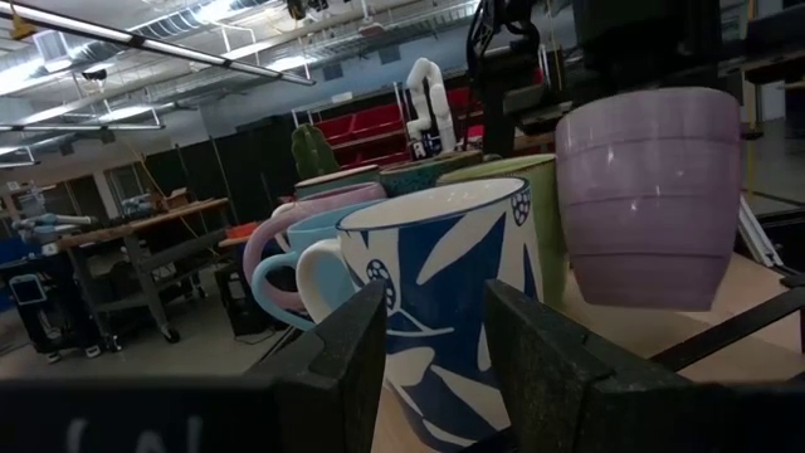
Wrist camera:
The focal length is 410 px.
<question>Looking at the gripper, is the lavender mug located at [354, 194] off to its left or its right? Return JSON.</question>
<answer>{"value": "left"}</answer>
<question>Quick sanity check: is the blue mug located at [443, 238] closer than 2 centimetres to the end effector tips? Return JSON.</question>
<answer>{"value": false}</answer>
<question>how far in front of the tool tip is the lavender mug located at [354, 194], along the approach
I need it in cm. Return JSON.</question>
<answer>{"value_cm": 22.4}</answer>
